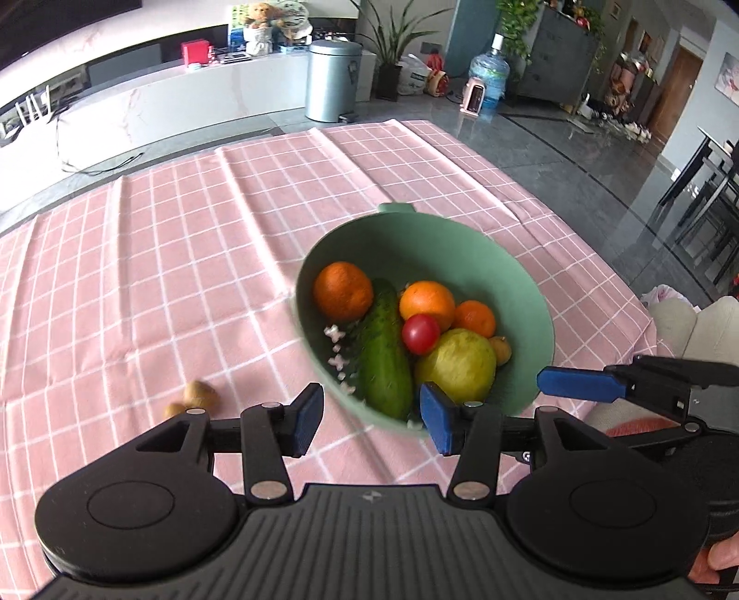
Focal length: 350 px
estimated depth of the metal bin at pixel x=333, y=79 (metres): 1.30
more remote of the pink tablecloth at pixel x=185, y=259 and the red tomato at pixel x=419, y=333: pink tablecloth
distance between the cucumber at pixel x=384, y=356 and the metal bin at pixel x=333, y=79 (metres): 1.52
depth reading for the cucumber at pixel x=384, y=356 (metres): 0.22
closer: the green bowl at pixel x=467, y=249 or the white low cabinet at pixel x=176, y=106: green bowl
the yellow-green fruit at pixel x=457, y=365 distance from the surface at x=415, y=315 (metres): 0.05
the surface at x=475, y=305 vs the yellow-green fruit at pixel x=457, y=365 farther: surface at x=475, y=305
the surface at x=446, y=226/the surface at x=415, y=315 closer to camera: surface at x=415, y=315
